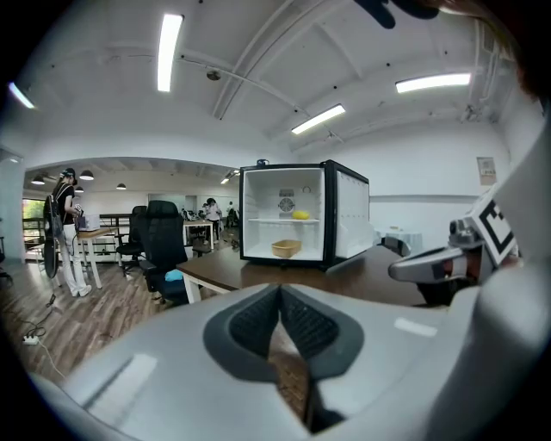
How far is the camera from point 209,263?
625 mm

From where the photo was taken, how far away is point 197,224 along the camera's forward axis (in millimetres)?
3296

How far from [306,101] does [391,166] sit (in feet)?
8.101

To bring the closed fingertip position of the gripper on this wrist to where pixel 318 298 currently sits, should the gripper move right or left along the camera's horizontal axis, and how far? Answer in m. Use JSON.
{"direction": "right", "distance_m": 0.019}

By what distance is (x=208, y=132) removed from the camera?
2.588m

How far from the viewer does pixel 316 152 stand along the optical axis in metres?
3.929

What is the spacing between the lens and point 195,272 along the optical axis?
1.669ft

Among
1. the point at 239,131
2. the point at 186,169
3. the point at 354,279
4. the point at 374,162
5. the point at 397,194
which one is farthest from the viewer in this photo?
the point at 186,169

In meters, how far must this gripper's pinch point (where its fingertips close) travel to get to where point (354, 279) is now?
0.501

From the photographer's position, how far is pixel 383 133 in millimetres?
2385

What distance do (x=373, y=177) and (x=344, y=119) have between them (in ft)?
5.259

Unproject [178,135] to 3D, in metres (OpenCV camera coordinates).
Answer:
(-2.170, -1.853, 2.146)

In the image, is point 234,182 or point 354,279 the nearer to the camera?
point 354,279

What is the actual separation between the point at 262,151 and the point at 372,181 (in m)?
3.175

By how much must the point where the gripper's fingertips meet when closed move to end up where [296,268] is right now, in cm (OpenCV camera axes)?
(8.3, 17.9, 48.6)

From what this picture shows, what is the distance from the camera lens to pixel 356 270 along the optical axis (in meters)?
0.541

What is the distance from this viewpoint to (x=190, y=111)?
2.161 m

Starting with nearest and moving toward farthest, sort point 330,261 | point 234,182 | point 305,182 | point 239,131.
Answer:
1. point 330,261
2. point 305,182
3. point 239,131
4. point 234,182

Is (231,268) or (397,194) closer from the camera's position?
(231,268)

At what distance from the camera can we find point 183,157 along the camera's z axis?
232.2cm

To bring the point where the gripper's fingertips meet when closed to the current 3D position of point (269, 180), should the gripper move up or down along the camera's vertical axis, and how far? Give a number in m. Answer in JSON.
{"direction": "up", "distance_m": 0.274}

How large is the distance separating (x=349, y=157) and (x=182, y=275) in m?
4.260

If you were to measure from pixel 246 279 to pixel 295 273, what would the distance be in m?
0.212

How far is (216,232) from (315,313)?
4745mm

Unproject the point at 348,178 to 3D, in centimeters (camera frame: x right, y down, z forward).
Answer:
(34.6, -20.2, 57.5)

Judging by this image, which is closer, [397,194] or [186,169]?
[397,194]

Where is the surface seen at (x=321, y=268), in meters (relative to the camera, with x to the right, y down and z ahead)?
(0.202, 0.222, 0.559)
